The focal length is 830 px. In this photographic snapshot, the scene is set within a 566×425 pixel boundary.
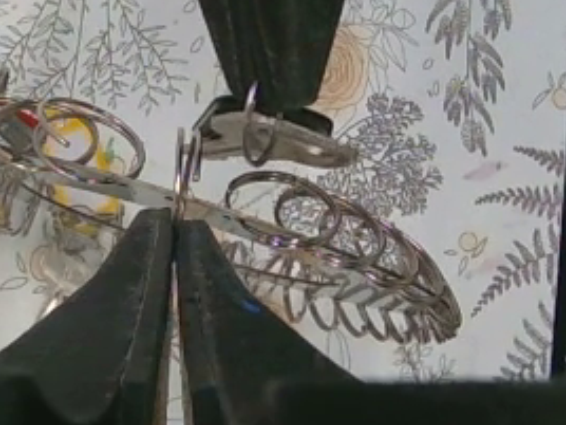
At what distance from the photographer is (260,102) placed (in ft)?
0.421

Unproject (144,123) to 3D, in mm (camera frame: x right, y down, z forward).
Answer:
(-52, -33, 306)

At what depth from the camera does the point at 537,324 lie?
33.8 cm

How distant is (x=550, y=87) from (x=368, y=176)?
87 mm

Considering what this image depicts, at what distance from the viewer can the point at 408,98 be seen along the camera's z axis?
33.3cm

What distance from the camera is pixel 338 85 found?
0.326 metres

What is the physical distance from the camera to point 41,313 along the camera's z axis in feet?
0.955

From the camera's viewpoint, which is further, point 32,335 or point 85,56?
point 85,56

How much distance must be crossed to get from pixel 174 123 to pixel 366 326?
4.06 inches

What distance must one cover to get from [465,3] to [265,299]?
0.146 meters

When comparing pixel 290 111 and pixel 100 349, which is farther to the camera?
pixel 290 111

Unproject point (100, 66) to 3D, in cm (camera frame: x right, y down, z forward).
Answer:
(-6.9, -5.5, 30.4)

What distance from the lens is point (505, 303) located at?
1.101ft

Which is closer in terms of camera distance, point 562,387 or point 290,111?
point 562,387

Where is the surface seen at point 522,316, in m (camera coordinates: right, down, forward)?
(0.091, 0.039, 0.337)

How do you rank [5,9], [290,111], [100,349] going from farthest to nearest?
1. [5,9]
2. [290,111]
3. [100,349]

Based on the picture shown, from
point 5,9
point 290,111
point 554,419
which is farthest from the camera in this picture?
point 5,9

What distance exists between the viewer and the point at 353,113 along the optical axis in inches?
12.87

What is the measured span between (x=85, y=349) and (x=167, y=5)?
24.7 centimetres

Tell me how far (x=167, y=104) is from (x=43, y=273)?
0.254 ft

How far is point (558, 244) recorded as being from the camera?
344 millimetres

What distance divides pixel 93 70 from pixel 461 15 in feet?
0.495

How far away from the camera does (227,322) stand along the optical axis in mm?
95
